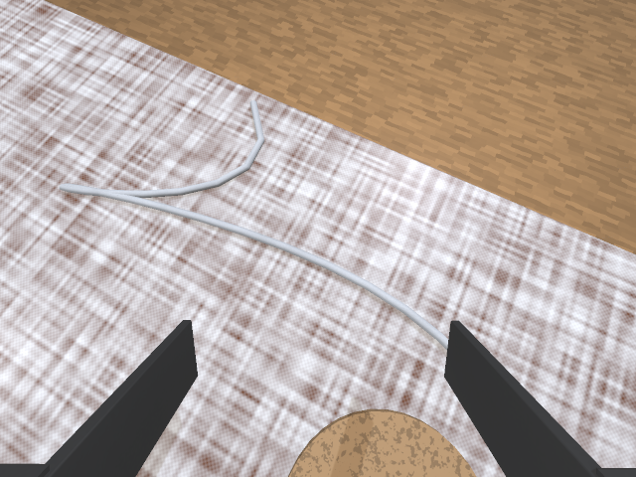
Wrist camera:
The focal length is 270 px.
Q1. Not the pixel distance, the real one: how far is the spot at x=572, y=207 from the spot at x=98, y=345?
A1. They're about 1379 mm apart.

Q2. Guess how far the spot at x=572, y=207 is from the lens.
A2. I'd say 995 mm.

Q3. How far away does the spot at x=98, y=345 sit from the point where this was shot?
A3. Maybe 152 mm.

Q4. Kindly provide the distance between the spot at x=257, y=308 and the spot at x=461, y=60.
A4. Just about 1519 mm.

Q5. Is the separation between the spot at x=461, y=60 and the camera under 500 mm?
A5. nope

Q6. Going by depth from the camera, is the spot at x=242, y=249 the nearer one relative to the spot at x=98, y=39?
A6. yep

Q7. Of the two, the spot at x=257, y=308 and the spot at x=626, y=162, which one is farther back?
A7. The spot at x=626, y=162 is further.

